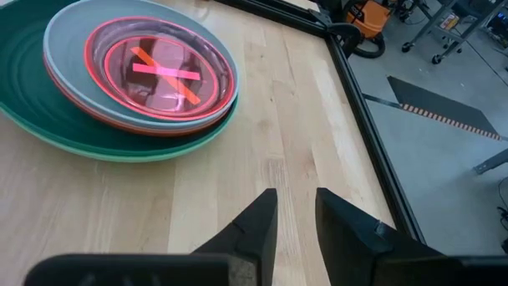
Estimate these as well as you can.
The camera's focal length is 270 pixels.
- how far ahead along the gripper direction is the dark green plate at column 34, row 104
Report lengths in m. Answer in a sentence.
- The forward offset of the dark green plate at column 34, row 104 from the gripper's fingertips along the approach axis is 0.145m.
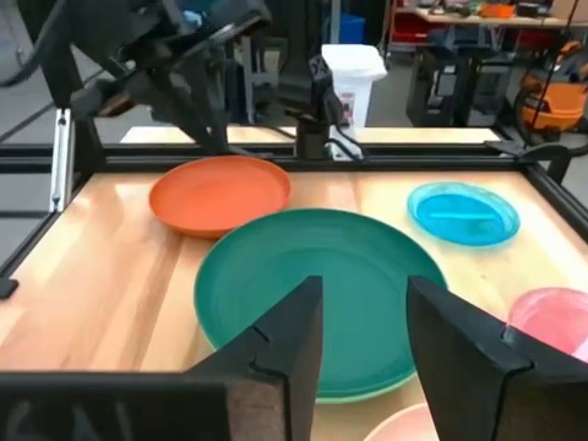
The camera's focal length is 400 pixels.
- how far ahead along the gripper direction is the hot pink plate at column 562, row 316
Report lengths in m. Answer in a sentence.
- The forward offset of the hot pink plate at column 562, row 316 from the gripper's fingertips along the approach axis is 0.259m.
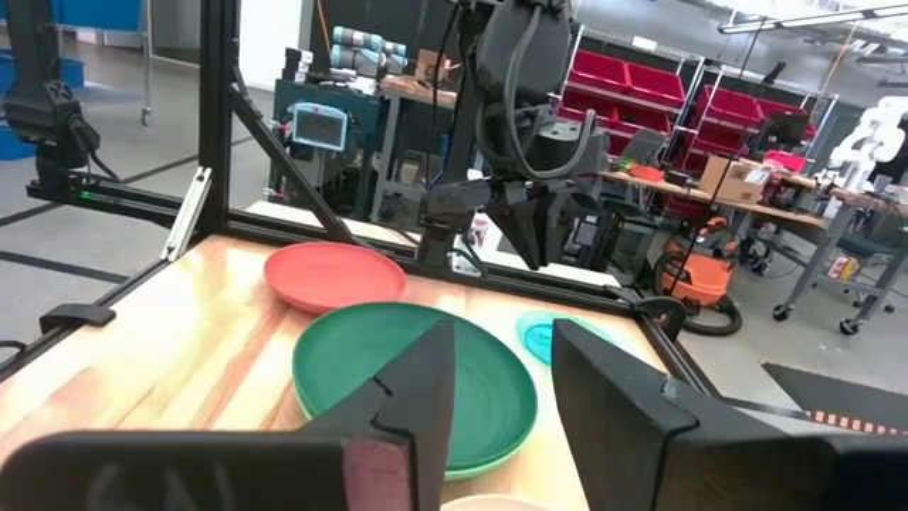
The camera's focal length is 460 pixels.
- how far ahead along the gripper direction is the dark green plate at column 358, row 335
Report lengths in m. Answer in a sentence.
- The forward offset of the dark green plate at column 358, row 335 from the gripper's fingertips along the approach axis is 0.357m.
